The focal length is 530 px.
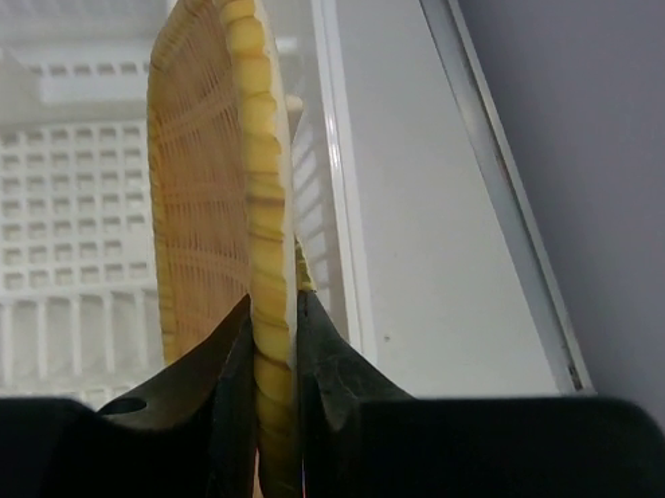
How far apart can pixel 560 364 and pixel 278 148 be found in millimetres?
496

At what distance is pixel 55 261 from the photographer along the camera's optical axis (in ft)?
1.365

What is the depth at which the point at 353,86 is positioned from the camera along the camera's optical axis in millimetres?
504

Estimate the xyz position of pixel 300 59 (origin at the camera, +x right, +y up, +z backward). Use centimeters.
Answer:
(-2.2, 12.9, -35.8)

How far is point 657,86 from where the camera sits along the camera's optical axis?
0.380 metres

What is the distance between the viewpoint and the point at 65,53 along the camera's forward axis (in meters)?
0.421

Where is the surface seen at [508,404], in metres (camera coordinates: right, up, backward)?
(0.011, -0.010, -0.035)

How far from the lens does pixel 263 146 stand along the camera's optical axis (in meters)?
0.107

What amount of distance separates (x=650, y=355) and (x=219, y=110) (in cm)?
43.3

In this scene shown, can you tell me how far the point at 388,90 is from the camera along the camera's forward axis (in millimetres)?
511

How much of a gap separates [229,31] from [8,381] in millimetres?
361

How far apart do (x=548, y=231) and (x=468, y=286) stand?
10.7 cm

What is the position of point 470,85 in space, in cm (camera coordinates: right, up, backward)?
(13.9, 16.6, -54.0)

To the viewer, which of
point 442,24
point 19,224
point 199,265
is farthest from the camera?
point 442,24

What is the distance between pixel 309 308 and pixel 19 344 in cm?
35.9

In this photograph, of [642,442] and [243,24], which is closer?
[642,442]

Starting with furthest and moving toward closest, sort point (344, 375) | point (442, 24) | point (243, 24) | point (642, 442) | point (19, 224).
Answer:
point (442, 24) → point (19, 224) → point (243, 24) → point (344, 375) → point (642, 442)

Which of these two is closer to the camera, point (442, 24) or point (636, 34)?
point (636, 34)

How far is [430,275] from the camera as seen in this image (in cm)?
49.2

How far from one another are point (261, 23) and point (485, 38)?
494mm

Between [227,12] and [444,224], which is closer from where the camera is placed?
[227,12]

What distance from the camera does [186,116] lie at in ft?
0.680

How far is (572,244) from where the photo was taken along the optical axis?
1.667 feet
